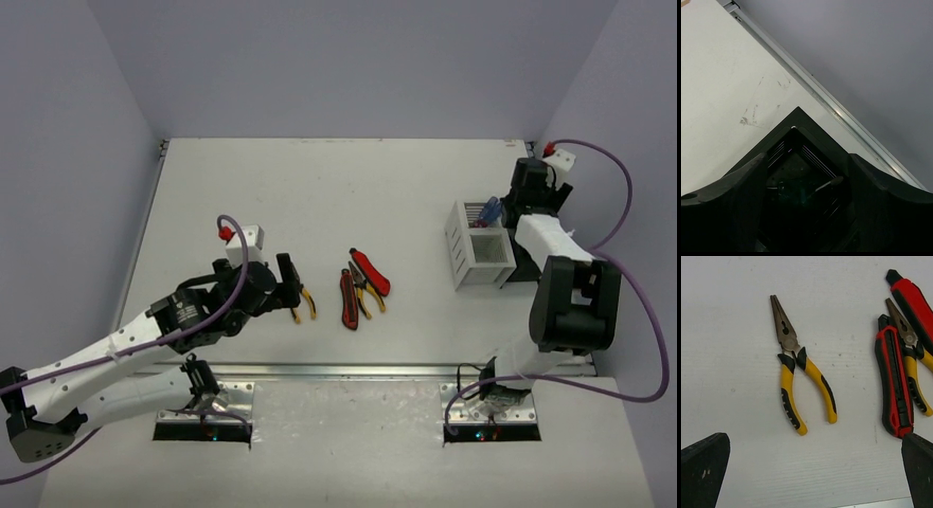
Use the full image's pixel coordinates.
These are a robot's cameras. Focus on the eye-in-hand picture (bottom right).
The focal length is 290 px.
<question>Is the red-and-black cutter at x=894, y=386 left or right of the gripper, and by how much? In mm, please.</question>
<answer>91 millimetres to the right</answer>
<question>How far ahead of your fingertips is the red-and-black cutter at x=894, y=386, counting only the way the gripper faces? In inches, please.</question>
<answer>about 6.5 inches</answer>
